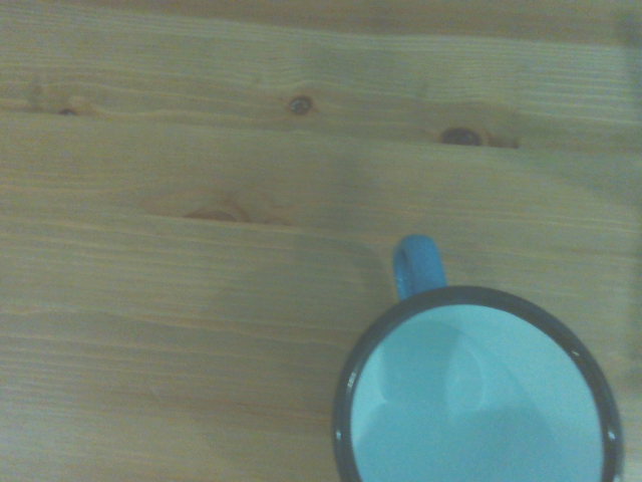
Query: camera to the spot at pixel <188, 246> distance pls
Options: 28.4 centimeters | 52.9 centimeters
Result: 28.4 centimeters
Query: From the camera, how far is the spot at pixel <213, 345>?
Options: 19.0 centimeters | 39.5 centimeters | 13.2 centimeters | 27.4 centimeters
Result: 27.4 centimeters
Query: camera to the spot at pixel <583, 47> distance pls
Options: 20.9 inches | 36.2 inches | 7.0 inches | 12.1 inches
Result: 12.1 inches
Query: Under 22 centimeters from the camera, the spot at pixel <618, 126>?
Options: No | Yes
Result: No
